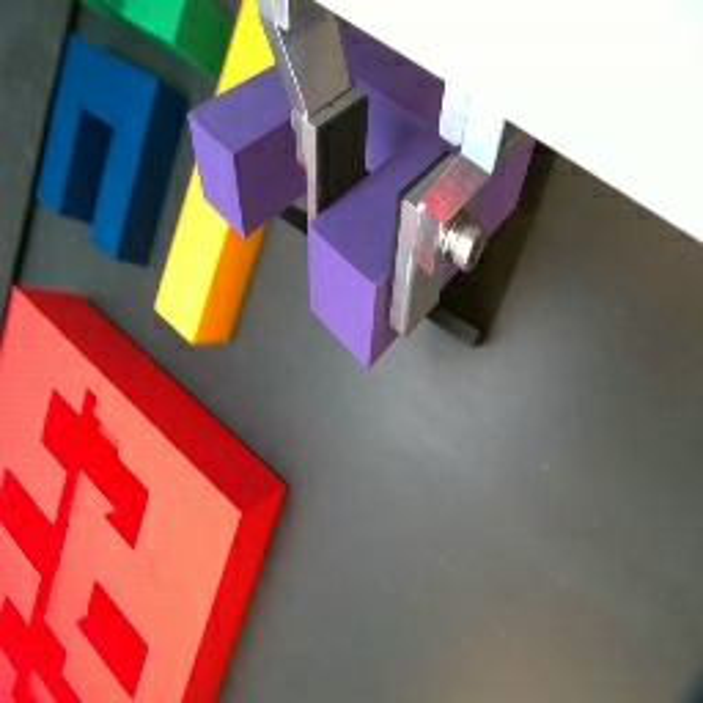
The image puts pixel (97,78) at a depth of 31.5 cm.
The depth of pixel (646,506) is 21.0 cm.
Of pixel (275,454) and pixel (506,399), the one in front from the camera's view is pixel (506,399).
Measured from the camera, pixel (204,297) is 27.0 cm away.
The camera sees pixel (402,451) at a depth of 25.9 cm.
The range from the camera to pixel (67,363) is 29.7 cm.
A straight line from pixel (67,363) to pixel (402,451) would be 23.4 cm long.
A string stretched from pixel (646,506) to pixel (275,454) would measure 21.3 cm.
